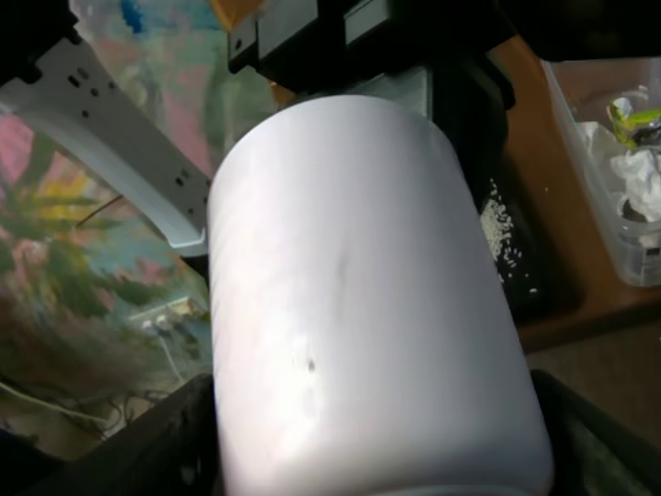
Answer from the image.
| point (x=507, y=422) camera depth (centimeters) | 6.6 |
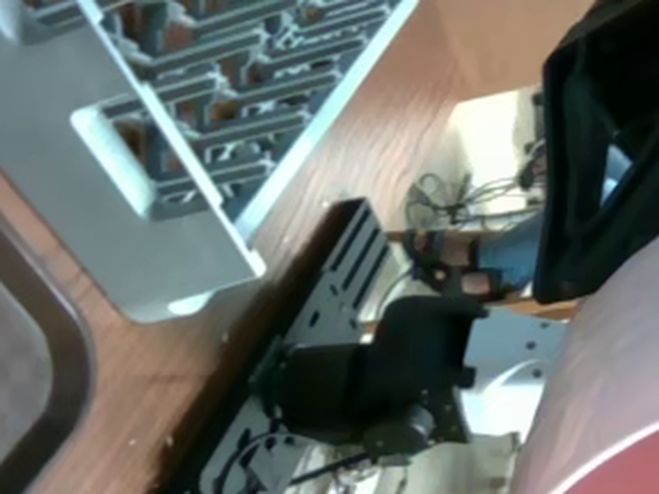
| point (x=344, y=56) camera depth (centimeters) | 63.7 |
